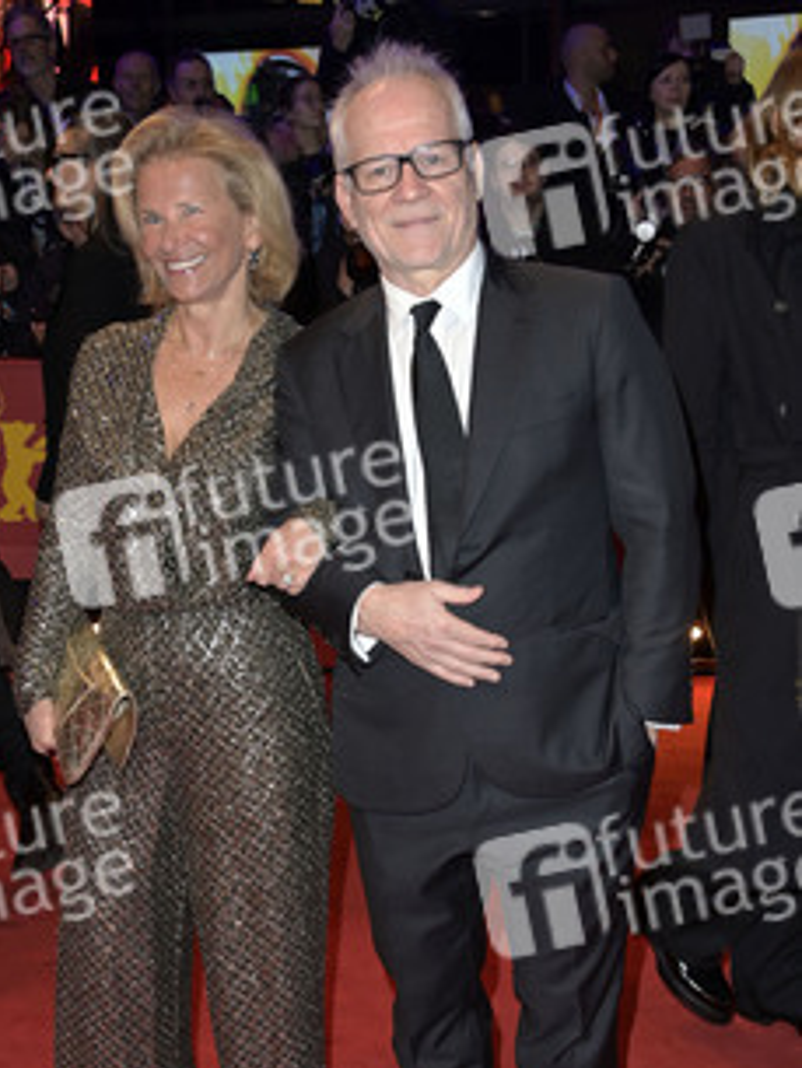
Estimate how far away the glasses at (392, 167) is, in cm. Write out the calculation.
Opposite edges: (342, 175), (470, 144)
True size ≈ 15.7 cm
Size in pixels = √((470 - 342)² + (175 - 144)²) = 132 px
Focal length ≈ 1640 px
Depth = focal length × true size / size in pixels = 1640 × 15.7 / 132 = 195.1 cm
